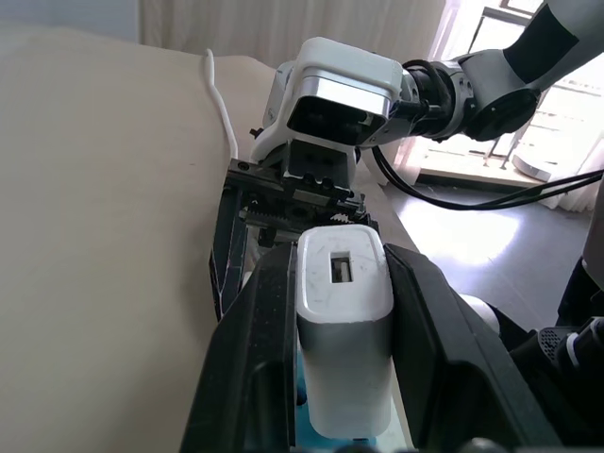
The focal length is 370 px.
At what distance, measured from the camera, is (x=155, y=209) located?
24.4 centimetres

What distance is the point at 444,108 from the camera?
300mm

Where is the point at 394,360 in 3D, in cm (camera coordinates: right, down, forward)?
(2.1, 3.0, 8.4)

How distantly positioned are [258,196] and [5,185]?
0.541ft

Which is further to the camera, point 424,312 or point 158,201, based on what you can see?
point 158,201

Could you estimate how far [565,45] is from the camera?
0.270 metres

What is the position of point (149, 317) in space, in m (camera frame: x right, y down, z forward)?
(-0.072, 0.042, 0.175)

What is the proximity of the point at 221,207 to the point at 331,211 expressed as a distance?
0.059 metres

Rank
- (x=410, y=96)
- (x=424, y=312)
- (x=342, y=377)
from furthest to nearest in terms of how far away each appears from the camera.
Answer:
(x=410, y=96)
(x=342, y=377)
(x=424, y=312)

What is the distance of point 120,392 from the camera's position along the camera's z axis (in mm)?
145

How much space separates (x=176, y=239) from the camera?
0.223 m

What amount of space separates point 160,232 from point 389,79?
15.5cm

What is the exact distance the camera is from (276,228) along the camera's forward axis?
21.2cm

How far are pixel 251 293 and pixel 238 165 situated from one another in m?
0.128

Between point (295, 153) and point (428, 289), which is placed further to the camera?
point (295, 153)

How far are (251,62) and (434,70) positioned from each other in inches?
16.37

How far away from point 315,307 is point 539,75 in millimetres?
313

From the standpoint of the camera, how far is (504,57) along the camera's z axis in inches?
12.16

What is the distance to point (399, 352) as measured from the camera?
3.12 inches

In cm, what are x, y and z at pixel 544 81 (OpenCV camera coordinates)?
(19.5, -11.9, 29.5)

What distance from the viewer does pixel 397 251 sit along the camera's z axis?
3.65 inches

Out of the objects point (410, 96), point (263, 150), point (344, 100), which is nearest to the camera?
point (344, 100)

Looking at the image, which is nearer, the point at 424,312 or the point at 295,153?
the point at 424,312
